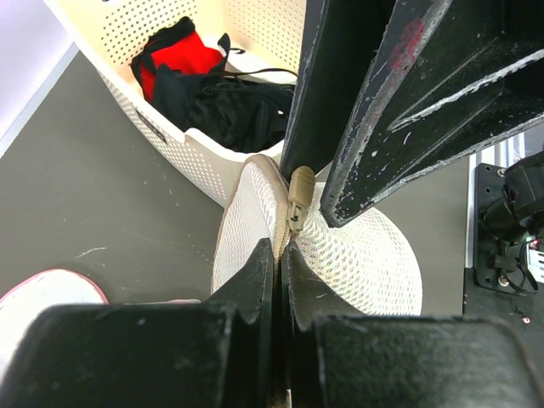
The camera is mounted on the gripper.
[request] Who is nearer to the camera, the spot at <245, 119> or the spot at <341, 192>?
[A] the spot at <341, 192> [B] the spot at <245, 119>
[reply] A
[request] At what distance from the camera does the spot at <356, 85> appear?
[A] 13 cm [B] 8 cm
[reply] A
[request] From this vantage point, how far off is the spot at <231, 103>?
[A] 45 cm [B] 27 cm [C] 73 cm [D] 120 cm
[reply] A
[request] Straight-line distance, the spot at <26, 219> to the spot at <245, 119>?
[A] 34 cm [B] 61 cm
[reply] A
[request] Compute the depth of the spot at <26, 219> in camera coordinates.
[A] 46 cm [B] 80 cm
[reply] A
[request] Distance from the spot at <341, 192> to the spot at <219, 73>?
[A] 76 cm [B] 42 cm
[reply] B
